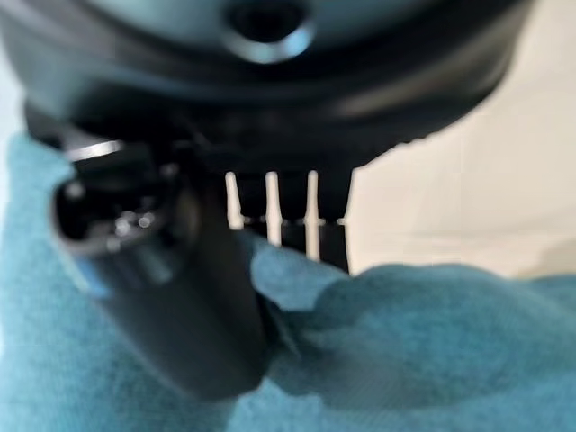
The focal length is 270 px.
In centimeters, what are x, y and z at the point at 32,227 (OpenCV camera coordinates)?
(-9.0, 0.1, 9.7)

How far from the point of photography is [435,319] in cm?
9.7

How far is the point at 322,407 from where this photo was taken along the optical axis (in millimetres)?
94

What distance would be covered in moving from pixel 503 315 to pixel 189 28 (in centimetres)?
11.8

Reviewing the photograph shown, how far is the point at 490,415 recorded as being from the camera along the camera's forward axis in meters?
0.09

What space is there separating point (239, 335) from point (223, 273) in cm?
2.3

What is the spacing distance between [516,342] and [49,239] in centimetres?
16.0

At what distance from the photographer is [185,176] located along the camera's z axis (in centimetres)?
6.5

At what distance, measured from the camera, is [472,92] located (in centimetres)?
6.2

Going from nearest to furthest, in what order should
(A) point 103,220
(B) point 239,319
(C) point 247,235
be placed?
1. (A) point 103,220
2. (B) point 239,319
3. (C) point 247,235

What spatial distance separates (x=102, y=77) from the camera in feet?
0.16

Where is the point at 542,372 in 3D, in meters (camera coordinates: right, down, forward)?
(0.079, 0.046, 0.083)

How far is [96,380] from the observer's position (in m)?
0.09

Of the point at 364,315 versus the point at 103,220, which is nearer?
the point at 103,220

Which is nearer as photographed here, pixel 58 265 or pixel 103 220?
pixel 103 220

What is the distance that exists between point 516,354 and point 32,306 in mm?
157

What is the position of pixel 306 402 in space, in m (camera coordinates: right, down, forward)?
(0.007, 0.062, 0.095)

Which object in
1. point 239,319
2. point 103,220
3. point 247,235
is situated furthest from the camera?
point 247,235

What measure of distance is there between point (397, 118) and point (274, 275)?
0.07 m

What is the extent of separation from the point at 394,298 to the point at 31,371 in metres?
0.13

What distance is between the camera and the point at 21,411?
0.09 meters

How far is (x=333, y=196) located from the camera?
119mm

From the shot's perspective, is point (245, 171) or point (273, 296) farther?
point (273, 296)
